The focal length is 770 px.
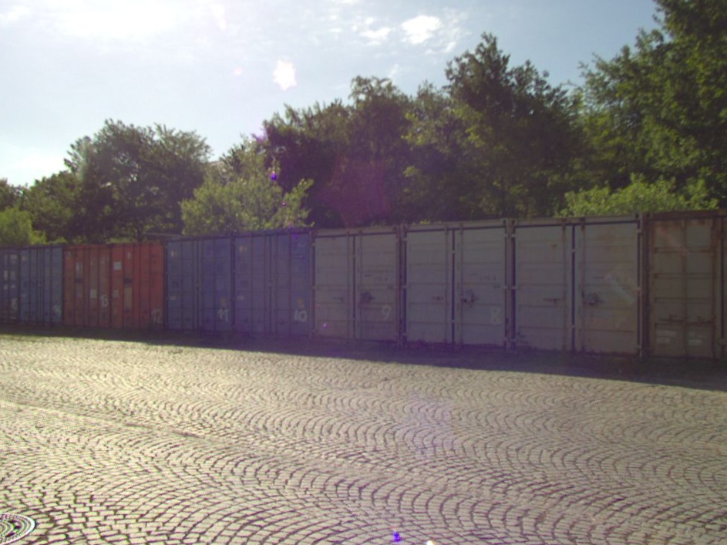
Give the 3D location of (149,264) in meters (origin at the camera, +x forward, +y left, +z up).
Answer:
(21.01, 5.96, 0.23)

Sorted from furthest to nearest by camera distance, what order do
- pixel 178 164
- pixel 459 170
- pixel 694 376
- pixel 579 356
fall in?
pixel 178 164 > pixel 459 170 > pixel 579 356 > pixel 694 376

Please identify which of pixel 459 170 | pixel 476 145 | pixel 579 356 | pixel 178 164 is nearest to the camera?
pixel 579 356

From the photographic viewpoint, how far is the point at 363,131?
43.2 meters

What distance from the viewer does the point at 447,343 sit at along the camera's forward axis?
1569 cm

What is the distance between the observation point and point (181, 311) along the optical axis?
2030 centimetres

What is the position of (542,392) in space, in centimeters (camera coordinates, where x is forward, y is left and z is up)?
(1020, -230, -152)

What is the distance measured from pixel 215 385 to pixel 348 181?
113 feet

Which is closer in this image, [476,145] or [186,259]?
[186,259]

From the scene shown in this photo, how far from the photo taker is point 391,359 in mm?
14550

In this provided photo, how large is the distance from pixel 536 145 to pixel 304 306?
1814 cm

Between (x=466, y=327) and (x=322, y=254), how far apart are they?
3.93 metres

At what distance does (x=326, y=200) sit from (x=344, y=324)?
29077 mm

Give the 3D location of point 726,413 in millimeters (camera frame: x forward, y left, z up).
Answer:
(8865, -3987, -1515)

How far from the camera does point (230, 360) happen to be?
14.4 m

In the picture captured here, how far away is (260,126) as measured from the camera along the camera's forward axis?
44896 millimetres

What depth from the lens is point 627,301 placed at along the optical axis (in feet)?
45.4

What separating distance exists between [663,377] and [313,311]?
8143mm

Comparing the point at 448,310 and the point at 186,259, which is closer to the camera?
the point at 448,310

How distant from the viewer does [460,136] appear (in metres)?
36.3

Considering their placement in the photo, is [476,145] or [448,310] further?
[476,145]

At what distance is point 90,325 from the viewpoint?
22.5m

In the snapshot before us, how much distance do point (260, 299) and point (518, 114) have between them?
1953cm
